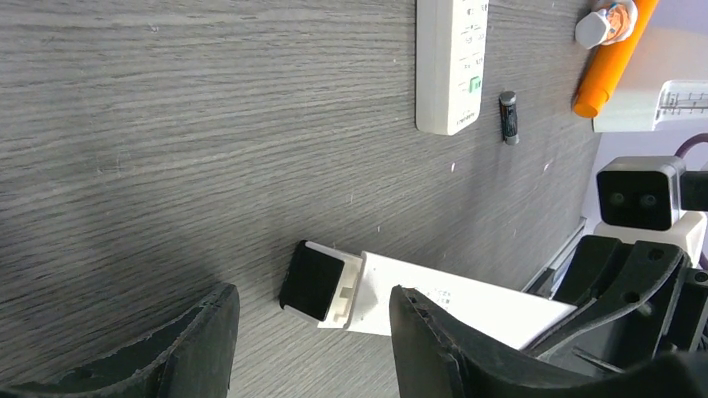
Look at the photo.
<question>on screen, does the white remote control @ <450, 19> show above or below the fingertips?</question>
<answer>above</answer>
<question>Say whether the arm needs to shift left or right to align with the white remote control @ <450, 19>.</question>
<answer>right</answer>
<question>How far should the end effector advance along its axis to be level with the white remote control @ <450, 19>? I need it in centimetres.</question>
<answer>10.7 centimetres</answer>
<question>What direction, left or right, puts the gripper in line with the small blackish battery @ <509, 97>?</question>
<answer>right</answer>
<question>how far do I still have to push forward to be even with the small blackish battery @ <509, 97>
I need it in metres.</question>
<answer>0.179 metres</answer>
